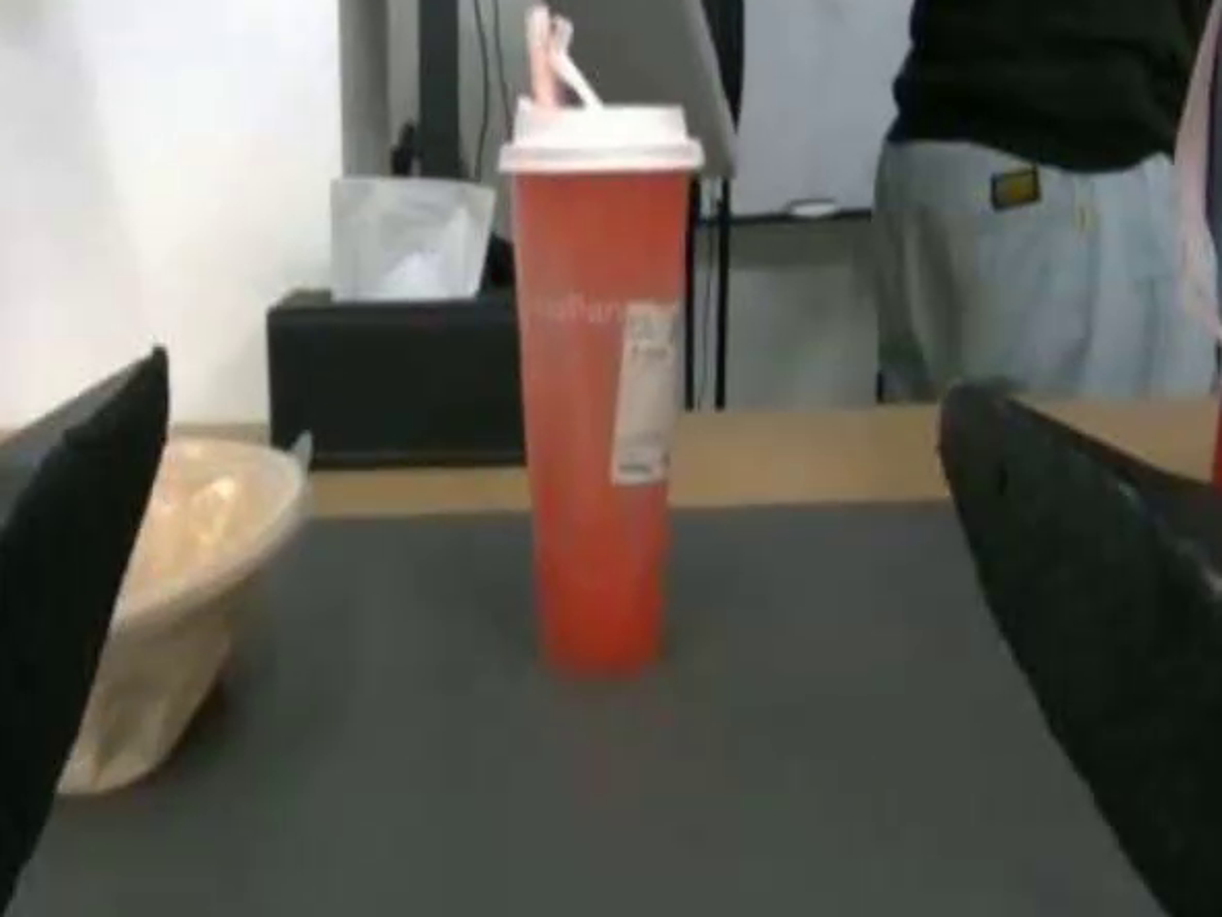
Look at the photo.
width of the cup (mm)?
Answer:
Something like 70 mm.
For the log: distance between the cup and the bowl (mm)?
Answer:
~178 mm
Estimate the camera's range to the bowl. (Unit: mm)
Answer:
354 mm, roughly.
